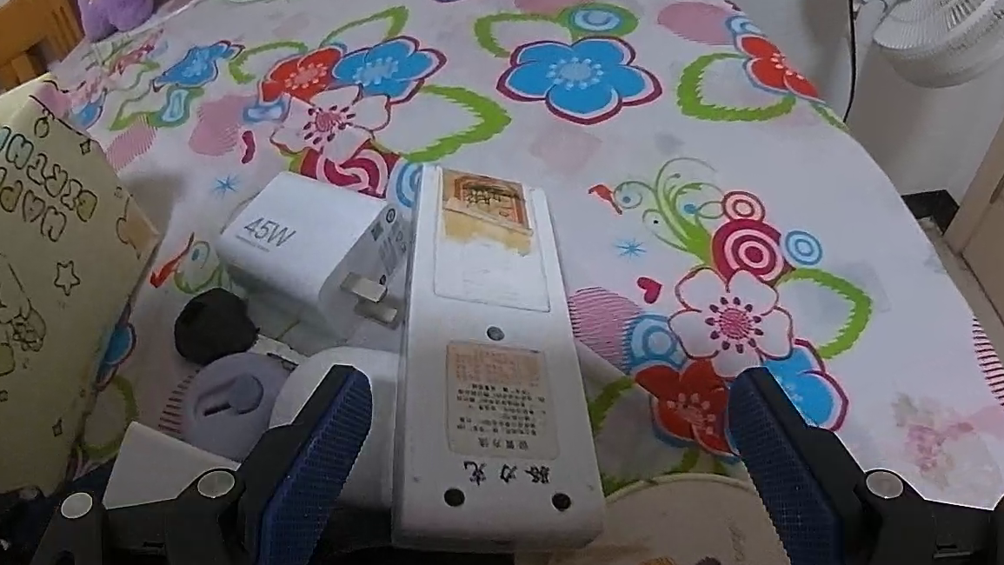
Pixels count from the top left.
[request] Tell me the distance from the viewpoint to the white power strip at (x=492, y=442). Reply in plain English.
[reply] The depth of the white power strip at (x=492, y=442) is 10.7 cm.
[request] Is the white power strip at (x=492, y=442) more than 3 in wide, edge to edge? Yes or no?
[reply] no
